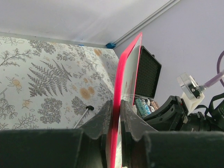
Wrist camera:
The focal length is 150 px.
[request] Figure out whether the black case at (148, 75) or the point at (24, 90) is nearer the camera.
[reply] the point at (24, 90)
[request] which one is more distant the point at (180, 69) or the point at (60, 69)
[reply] the point at (180, 69)
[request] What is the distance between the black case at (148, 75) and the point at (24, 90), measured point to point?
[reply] 60 cm
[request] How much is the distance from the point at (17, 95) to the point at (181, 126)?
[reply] 32 cm
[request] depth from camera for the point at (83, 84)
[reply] 47 cm
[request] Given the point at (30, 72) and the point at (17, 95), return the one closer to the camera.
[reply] the point at (17, 95)
